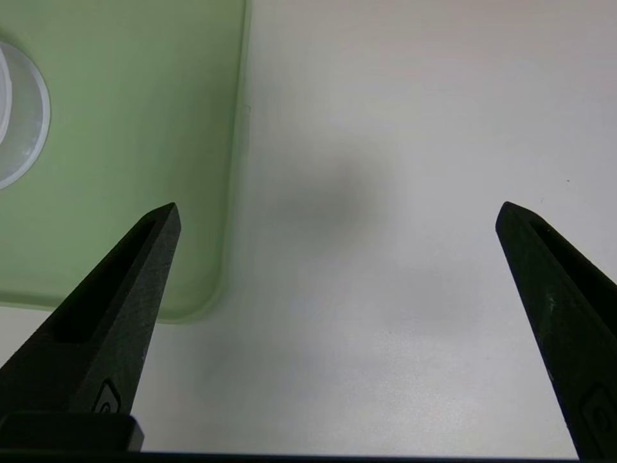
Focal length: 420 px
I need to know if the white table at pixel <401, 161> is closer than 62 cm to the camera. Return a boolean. True
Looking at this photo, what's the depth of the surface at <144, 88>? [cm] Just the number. 27.2
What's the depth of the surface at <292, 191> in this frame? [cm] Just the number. 26.3
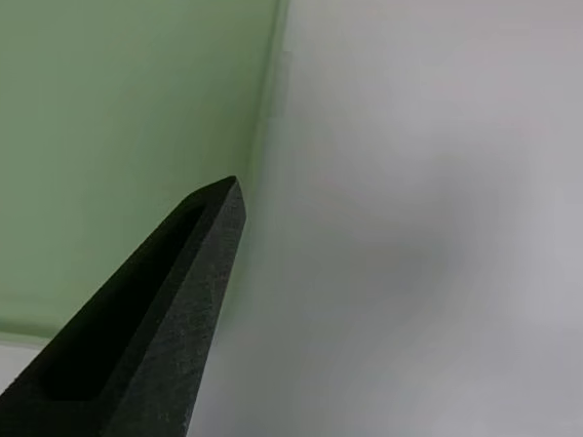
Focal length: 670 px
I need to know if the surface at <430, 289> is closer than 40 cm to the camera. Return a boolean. True
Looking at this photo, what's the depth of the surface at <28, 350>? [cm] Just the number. 29.8
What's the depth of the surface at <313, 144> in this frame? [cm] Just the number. 29.8
